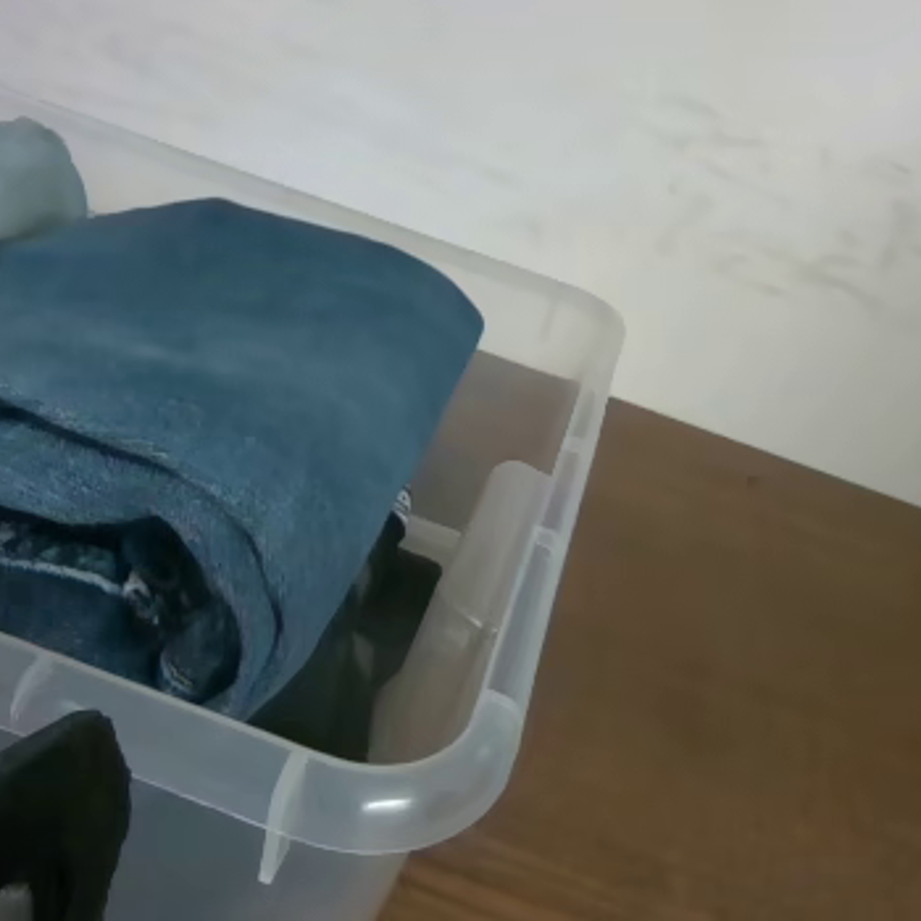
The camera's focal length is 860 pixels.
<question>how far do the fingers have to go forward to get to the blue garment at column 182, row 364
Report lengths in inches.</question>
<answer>5.4 in.</answer>
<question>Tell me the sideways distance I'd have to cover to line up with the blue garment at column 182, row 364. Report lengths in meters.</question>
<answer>0.091 m to the left to line up with the blue garment at column 182, row 364.</answer>
